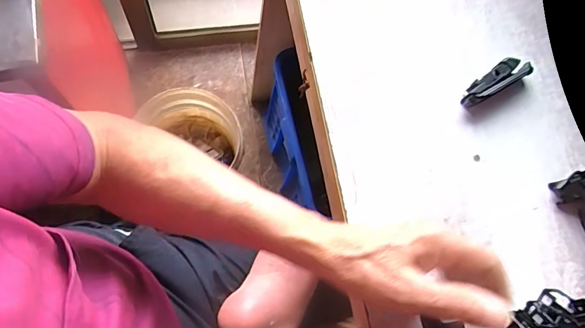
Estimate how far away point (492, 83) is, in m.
0.390
